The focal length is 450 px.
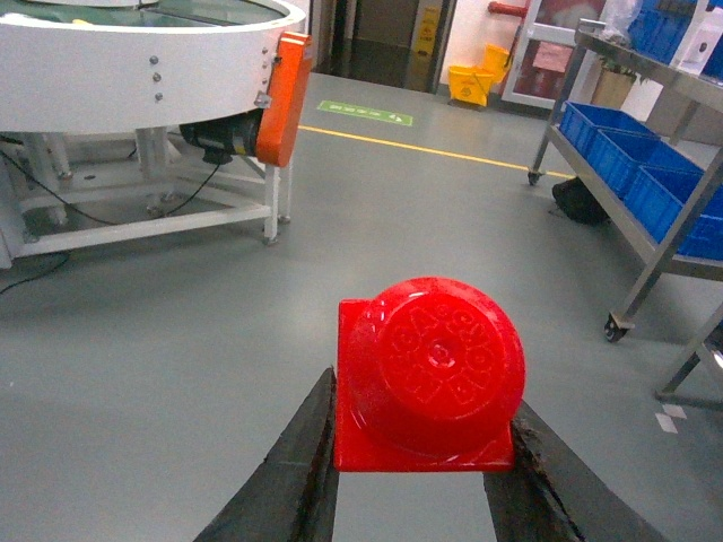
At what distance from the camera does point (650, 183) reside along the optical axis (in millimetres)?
1654

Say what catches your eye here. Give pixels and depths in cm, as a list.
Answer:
- red block (429, 378): 6.8 cm
- shelf (679, 236): 141.3 cm

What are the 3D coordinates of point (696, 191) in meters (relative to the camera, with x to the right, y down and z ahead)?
(0.989, -0.275, 1.357)

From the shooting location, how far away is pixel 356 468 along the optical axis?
0.076m

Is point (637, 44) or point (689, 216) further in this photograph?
point (637, 44)

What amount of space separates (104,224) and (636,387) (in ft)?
6.784

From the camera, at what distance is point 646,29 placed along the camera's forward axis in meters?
2.002

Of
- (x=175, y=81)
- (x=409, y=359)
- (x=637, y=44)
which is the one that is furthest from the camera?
(x=637, y=44)

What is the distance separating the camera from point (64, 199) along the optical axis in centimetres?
169.7

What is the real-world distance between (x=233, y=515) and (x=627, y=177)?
2.093 m

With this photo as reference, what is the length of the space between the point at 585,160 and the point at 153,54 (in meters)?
1.884

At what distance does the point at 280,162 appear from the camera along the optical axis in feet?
5.033

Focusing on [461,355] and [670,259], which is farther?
[670,259]

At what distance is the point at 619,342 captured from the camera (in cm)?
168.5

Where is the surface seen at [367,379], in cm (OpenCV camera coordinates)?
(0.0, 1.5, 7.1)

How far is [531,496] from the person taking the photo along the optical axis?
7.3 centimetres

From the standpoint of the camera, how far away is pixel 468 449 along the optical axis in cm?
7.2

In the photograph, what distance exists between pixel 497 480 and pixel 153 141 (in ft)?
6.705
